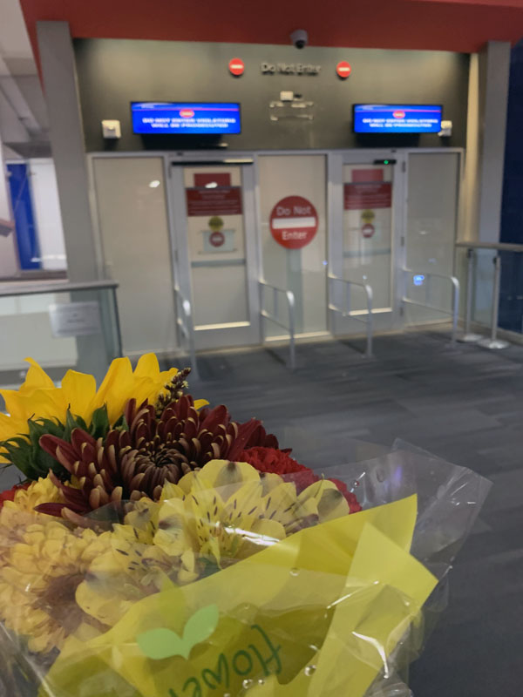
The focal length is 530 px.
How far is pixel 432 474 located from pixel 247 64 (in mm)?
5557

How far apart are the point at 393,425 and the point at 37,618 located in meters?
3.39

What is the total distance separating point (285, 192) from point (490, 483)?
5440mm

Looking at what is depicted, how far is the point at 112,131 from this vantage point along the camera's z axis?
5.04m

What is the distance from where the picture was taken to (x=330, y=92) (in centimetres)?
559

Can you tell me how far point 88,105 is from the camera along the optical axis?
197 inches

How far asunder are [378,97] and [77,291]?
13.1 feet

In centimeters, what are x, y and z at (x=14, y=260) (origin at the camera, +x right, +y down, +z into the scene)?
(-438, -157, 931)

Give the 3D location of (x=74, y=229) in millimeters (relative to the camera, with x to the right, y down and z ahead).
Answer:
(-1782, -1134, 5012)

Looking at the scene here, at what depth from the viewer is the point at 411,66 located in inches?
227

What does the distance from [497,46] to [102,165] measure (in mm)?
4306

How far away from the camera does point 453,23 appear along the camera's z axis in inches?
195

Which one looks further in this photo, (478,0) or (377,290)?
(377,290)

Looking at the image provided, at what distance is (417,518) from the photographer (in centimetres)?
62

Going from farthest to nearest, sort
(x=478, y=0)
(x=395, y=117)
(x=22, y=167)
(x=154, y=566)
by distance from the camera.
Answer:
(x=22, y=167), (x=395, y=117), (x=478, y=0), (x=154, y=566)

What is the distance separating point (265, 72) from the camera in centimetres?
538

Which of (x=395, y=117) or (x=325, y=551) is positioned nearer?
(x=325, y=551)

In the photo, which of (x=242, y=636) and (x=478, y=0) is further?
(x=478, y=0)

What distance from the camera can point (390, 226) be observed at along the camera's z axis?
6.22 m

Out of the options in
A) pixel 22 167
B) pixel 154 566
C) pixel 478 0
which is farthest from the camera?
pixel 22 167

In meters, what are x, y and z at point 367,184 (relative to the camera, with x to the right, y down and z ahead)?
(1.21, -1.87, 6.00)

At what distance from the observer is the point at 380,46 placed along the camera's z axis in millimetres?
5277

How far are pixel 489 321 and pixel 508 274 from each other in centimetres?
59
